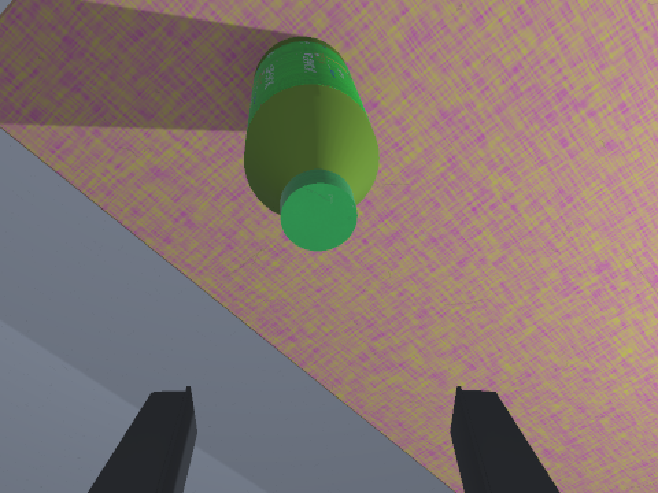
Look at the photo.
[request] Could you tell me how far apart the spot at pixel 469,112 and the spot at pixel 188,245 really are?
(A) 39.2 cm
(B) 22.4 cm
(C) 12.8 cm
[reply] (B) 22.4 cm
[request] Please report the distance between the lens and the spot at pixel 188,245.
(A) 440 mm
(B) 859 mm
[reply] (A) 440 mm
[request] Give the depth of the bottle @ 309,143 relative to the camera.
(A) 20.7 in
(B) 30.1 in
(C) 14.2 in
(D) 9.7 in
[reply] (D) 9.7 in
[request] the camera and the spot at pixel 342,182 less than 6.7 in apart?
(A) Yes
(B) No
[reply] (B) No
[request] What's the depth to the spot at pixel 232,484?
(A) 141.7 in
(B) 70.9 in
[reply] (B) 70.9 in
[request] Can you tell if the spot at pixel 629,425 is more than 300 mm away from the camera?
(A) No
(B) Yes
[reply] (B) Yes
